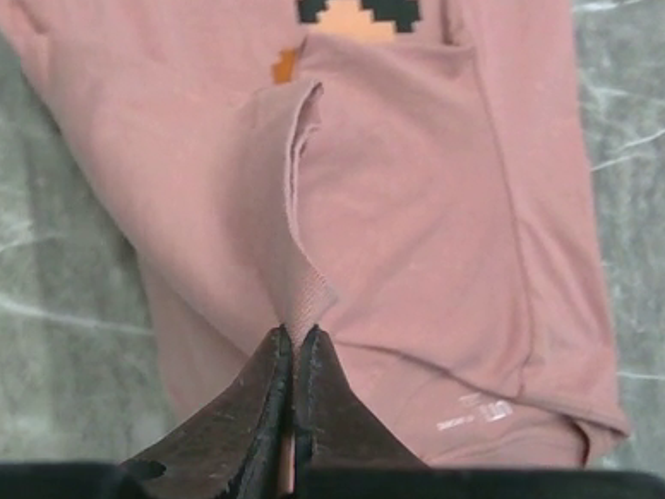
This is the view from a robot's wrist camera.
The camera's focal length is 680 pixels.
Work out how far the spot at pixel <448, 249> is from the camera's viewpoint.
[1] 16 inches
[2] 29 inches
Answer:
1
If I'm looking through this camera, how far away is the spot at pixel <317, 390>?
[1] 20 inches
[2] 4 inches
[3] 9 inches
Answer:
2
What depth does the camera see the spot at pixel <619, 254> at?
[1] 18 inches
[2] 34 inches
Answer:
1
What is the distance between the camera and the spot at pixel <557, 48>?
[1] 31 inches
[2] 18 inches
Answer:
2
The spot at pixel <165, 475> is how far from the camera?
[1] 4 inches
[2] 3 inches
[3] 1 inch
[4] 2 inches
Answer:
2
